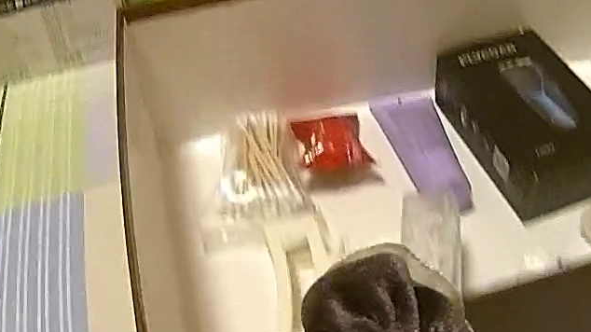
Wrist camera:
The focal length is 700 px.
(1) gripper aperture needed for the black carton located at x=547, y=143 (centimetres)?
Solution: About 8.7 cm
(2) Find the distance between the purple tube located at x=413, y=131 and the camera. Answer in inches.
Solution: About 18.0 in
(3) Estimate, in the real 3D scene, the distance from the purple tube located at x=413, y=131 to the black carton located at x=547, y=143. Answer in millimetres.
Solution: About 95 mm
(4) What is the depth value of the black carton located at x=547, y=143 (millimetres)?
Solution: About 404 mm
